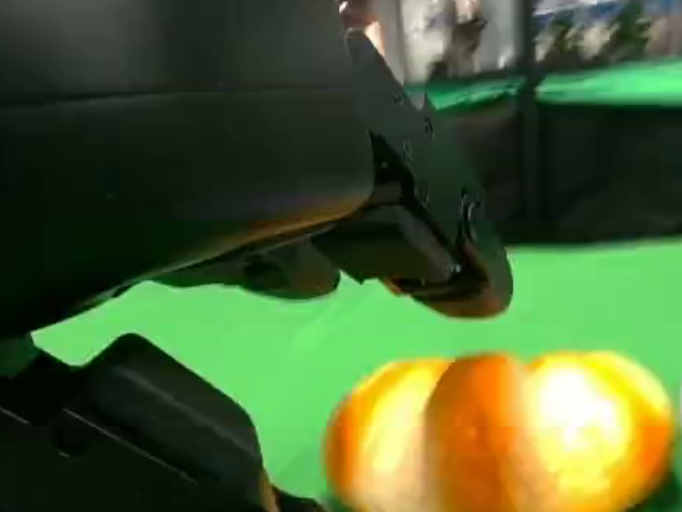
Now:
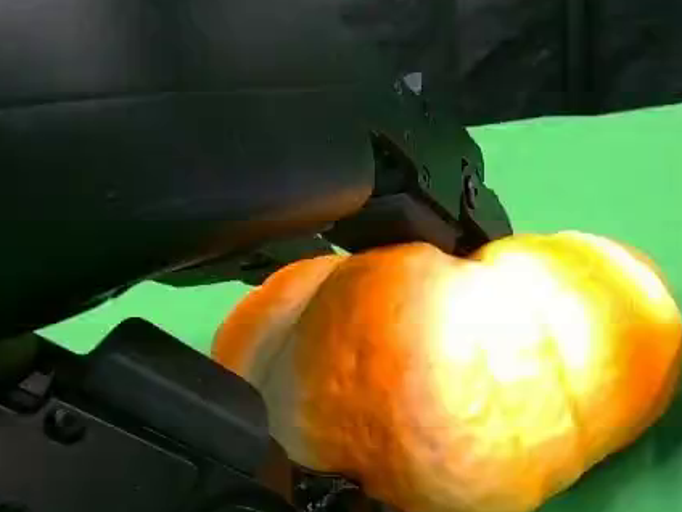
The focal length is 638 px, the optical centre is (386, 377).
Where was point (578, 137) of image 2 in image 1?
[550, 266]
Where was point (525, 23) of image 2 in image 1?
[489, 161]
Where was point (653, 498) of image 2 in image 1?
out of view
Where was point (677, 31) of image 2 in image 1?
[617, 177]
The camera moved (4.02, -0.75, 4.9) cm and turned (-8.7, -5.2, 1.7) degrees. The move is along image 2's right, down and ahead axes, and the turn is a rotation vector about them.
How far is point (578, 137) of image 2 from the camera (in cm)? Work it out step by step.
Same point in image 1: (550, 266)
Lens distortion: small
With the camera's turn undone = (550, 266) rotated by (8.7, 5.2, -1.7) degrees = (616, 152)
Parallax in x = 616 - 578 = 38 px
Pixels from centre = 616 - 386 = 230 px
Depth = (focal length · move right - pixels from centre · move ahead) / parallax = (638 · 4.02 - 230 · 4.9) / 38 = (2564.76 - 1127) / 38 = 1437.76 / 38 = 37.8 cm
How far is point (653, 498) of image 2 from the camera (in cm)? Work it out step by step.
Same point in image 1: out of view, so can't triangulate
Depth by eye ≈ 12.7 cm
